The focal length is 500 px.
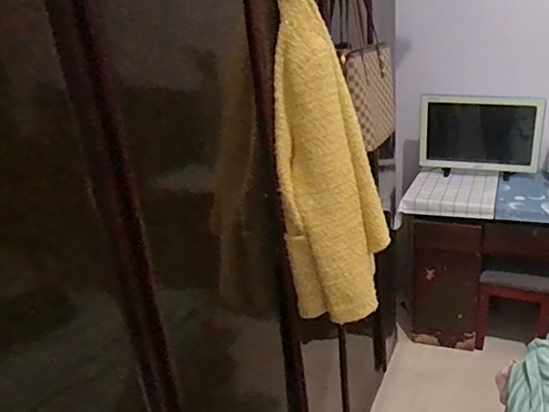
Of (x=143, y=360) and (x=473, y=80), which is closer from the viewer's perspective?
(x=143, y=360)

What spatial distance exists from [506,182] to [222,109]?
1.643 metres

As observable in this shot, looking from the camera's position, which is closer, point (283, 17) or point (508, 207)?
point (283, 17)

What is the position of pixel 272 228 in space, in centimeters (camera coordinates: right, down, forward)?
(0.6, 5.2, 115.2)

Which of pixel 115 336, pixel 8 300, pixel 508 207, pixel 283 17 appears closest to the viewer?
pixel 8 300

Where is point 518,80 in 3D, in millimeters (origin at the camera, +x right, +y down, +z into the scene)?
(1228, -639, 2353)

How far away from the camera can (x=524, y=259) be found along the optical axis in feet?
6.570

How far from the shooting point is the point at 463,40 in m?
2.352

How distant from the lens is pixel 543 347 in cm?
137.4

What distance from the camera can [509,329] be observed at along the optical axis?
2.127 metres

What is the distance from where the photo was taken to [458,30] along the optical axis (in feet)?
7.698

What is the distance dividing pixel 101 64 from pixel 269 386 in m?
0.882

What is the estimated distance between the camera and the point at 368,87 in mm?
1345

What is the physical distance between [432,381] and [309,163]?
58.56 inches

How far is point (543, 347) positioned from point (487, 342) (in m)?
0.848

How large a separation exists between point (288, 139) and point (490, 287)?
1.523 meters

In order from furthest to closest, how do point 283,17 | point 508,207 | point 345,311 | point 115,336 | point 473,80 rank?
point 473,80
point 508,207
point 345,311
point 283,17
point 115,336

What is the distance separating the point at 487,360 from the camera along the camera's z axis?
2.116 m

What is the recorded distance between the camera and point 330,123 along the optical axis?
103.9cm

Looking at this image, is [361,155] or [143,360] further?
[361,155]

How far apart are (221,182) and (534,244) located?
148.4cm

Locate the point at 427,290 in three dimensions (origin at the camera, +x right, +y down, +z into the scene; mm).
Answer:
(720, 397, 2253)

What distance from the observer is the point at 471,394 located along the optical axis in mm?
1960
